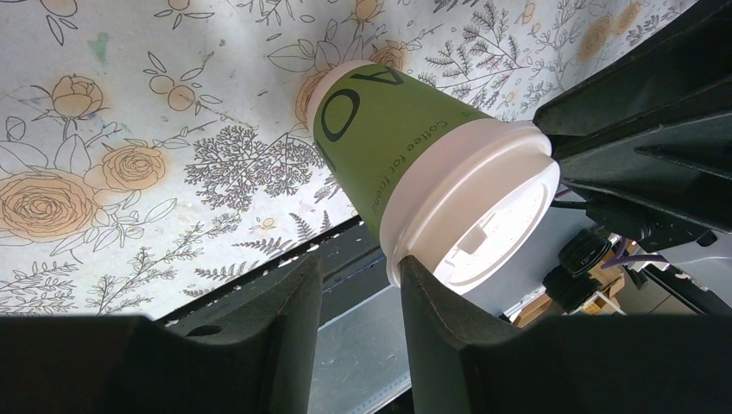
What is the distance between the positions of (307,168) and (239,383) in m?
0.196

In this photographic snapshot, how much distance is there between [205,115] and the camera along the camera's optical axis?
0.601 feet

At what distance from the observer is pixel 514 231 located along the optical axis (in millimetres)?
164

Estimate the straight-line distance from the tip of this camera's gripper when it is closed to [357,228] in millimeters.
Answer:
161

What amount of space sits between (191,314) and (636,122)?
11.29 inches

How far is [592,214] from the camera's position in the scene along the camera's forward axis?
0.359 m

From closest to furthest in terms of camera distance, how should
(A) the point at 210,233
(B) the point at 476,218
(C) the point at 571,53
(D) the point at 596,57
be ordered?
(B) the point at 476,218 → (A) the point at 210,233 → (C) the point at 571,53 → (D) the point at 596,57

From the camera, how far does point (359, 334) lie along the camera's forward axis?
0.445 m

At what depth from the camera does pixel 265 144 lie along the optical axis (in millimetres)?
212

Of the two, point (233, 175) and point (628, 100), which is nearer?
point (628, 100)

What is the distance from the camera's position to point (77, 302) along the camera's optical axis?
0.211 metres

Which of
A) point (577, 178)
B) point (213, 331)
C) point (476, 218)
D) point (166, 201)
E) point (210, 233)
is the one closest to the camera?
point (213, 331)

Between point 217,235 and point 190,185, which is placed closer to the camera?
point 190,185

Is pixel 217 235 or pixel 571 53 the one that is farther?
pixel 571 53

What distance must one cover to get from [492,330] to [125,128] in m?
0.176

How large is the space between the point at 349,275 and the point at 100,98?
24.0 cm

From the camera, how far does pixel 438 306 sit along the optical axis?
0.089 meters

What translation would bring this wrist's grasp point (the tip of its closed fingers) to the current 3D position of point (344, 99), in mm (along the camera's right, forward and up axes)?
(-9, 35, 74)

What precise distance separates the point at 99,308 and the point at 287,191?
133 mm

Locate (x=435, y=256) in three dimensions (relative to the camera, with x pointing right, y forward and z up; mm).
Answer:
(24, 134, -16)

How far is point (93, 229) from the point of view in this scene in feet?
0.622

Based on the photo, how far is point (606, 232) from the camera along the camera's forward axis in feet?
2.341

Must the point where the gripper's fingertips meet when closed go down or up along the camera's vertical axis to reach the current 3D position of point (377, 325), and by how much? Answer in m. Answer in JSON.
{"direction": "down", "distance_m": 0.123}

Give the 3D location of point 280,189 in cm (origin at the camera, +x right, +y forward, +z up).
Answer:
(-5.6, 24.0, 1.4)

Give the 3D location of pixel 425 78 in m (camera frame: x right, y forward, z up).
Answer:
(0.038, 0.246, 0.088)

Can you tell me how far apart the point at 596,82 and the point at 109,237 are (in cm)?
25.6

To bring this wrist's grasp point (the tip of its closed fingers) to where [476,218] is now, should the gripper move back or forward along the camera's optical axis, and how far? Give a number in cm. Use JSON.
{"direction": "back", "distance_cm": 2.2}
